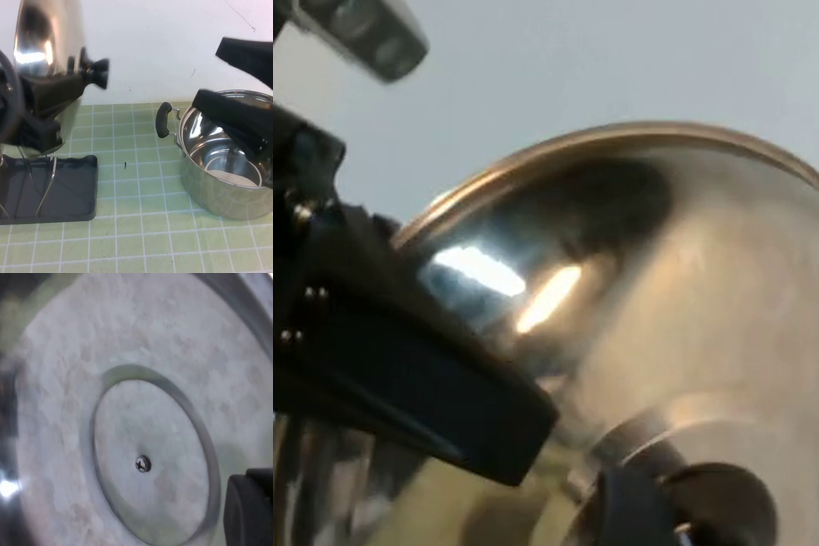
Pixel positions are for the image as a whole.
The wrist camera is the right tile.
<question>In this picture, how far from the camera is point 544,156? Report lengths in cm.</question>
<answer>Somewhere near 26.4 centimetres.</answer>
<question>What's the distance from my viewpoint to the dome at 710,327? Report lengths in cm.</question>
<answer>Depth: 27.4 centimetres.</answer>
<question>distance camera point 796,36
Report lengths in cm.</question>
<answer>66.5 centimetres from the camera.</answer>
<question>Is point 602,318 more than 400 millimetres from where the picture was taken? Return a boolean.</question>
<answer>False</answer>
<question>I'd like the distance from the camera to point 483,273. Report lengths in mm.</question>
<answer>The depth is 258 millimetres.</answer>
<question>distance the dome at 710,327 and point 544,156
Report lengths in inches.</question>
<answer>That's roughly 2.5 inches.</answer>
